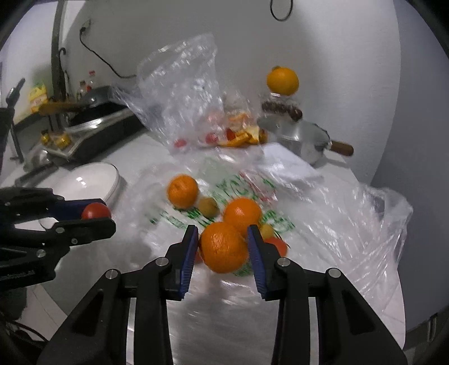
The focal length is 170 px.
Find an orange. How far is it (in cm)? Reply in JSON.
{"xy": [183, 188], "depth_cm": 21.8}
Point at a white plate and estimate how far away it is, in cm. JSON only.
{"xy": [95, 180], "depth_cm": 26.9}
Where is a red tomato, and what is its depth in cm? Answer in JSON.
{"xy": [95, 209], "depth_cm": 11.6}
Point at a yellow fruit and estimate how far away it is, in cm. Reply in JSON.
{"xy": [283, 81], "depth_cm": 39.4}
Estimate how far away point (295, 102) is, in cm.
42.1
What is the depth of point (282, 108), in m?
0.455
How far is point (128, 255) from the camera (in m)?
0.171
